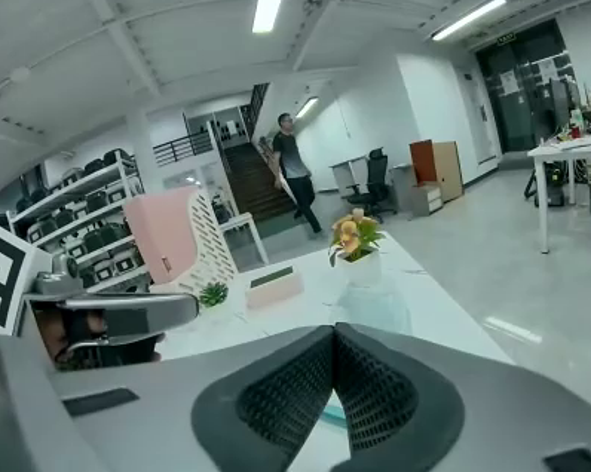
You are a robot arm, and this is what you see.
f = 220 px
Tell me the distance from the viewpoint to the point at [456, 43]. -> 2637 mm
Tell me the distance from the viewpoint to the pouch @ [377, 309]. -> 279 mm
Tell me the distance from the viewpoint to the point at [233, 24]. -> 1883 mm
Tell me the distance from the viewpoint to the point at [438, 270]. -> 1509 mm
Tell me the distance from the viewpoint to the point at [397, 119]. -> 2958 mm
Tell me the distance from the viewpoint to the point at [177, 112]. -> 3992 mm
